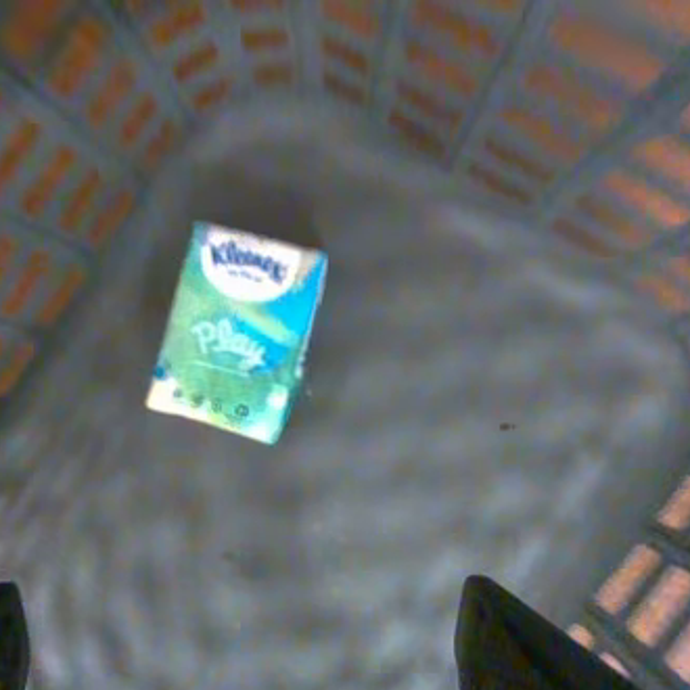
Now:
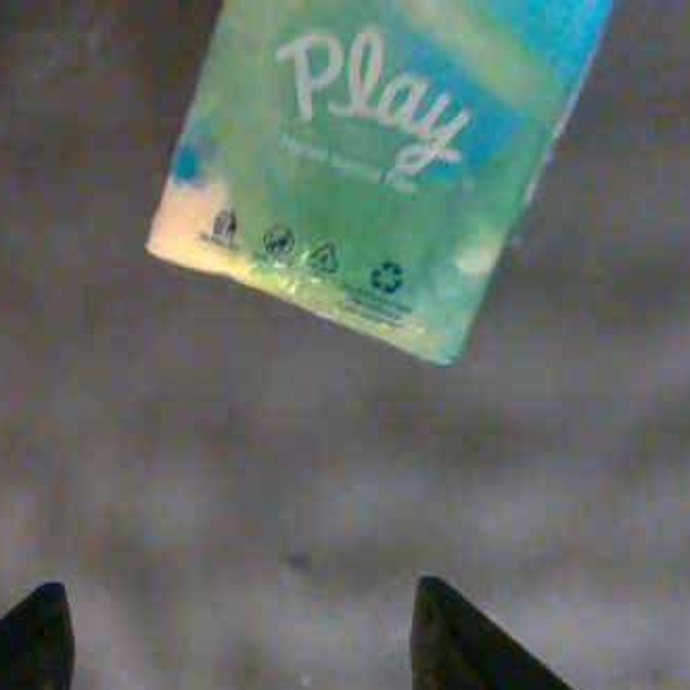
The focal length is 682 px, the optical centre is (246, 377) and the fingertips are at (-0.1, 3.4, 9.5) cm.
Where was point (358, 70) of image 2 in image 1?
[222, 334]
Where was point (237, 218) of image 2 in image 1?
[181, 391]
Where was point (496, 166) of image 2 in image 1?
[280, 365]
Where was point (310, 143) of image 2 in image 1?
[206, 361]
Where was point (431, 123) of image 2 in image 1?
[252, 351]
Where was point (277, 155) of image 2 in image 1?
[194, 367]
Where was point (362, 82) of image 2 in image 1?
[224, 338]
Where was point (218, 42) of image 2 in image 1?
[169, 328]
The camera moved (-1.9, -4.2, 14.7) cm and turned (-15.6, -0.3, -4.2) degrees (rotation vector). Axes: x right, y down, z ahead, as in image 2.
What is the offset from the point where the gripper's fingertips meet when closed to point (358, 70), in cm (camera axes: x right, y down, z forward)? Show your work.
Same point in image 1: (222, 334)
Lens distortion: small
Without the rotation = (222, 334) rotated by (15.6, 0.3, 4.2) degrees = (235, 138)
Disparity in x = 235 - 358 = -123 px
Pixels from centre = 235 - 246 = -11 px
Depth = (focal length * move right - pixels from centre * move ahead) / disparity = (682 * (-1.9) - (-11) * 14.7) / (-123) = (-1295.8 - (-161.7)) / (-123) = -1134.1 / (-123) = 9.2 cm
Right of the camera = (x - centre x) * depth / focal length = (358 - 246) * 9.2 / 682 = 1.5 cm
Down from the camera = (y - centre y) * depth / focal length = (70 - 377) * 9.2 / 682 = -4.1 cm
From the fingertips = (right, down, depth) - fingertips = (1.5, -4.1, 9.2) - (-0.1, 3.4, 9.5) = (1.6, -7.5, -0.3) cm
Between the fingers? no
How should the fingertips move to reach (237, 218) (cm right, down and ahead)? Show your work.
Same point in image 1: (181, 391)
Lens distortion: small
Without the rotation = (181, 391) rotated by (15.6, 0.3, 4.2) degrees = (189, 197)
Disparity in x = 189 - 237 = -48 px
Pixels from centre = 189 - 246 = -57 px
Depth = (focal length * move right - pixels from centre * move ahead) / disparity = (682 * (-1.9) - (-57) * 14.7) / (-48) = (-1295.8 - (-837.9)) / (-48) = -457.9 / (-48) = 9.5 cm
Right of the camera = (x - centre x) * depth / focal length = (237 - 246) * 9.5 / 682 = -0.1 cm
Down from the camera = (y - centre y) * depth / focal length = (218 - 377) * 9.5 / 682 = -2.2 cm
From the fingertips = (right, down, depth) - fingertips = (-0.1, -2.2, 9.5) - (-0.1, 3.4, 9.5) = (0.0, -5.6, 0.0) cm
Between the fingers? no
